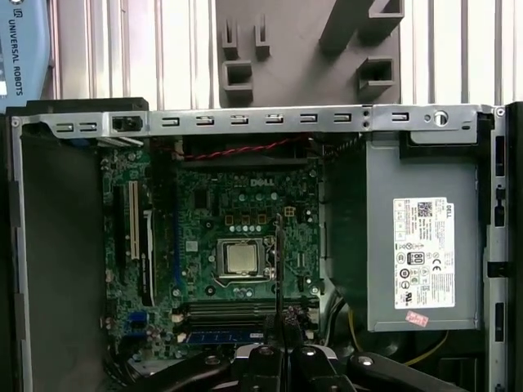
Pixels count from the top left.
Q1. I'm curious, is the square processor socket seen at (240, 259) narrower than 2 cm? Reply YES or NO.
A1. NO

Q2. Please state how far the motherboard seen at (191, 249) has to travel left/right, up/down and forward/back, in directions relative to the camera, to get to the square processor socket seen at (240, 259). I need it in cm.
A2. 5.6 cm to the right, 1.0 cm down, 0.5 cm back

